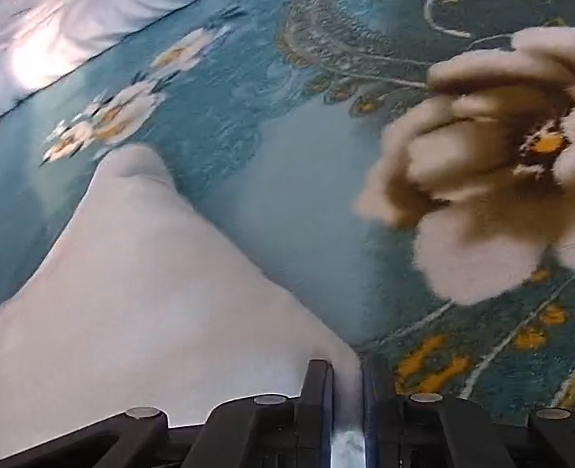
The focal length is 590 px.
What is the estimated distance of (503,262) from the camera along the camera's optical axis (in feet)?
0.65

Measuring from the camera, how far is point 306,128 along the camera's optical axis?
1.051 ft

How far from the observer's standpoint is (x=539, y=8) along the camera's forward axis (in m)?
0.28

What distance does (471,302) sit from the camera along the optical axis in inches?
7.72

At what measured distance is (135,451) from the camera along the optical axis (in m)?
0.08

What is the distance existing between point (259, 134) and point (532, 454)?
28.6 centimetres

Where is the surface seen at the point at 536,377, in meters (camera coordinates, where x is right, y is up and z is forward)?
(0.076, -0.044, 0.165)

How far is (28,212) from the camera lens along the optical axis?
48.5cm

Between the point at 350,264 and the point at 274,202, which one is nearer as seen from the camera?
the point at 350,264

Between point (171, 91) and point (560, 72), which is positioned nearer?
point (560, 72)

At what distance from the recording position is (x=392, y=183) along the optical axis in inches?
10.03

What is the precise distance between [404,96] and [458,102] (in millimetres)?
34

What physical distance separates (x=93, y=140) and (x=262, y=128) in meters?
0.23

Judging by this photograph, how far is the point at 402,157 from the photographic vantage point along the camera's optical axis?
0.26 meters

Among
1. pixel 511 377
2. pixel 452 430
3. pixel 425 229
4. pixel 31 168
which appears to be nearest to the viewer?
pixel 452 430

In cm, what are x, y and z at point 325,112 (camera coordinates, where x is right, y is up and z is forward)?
(2.0, 6.8, 32.2)

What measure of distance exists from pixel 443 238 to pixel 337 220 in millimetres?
55
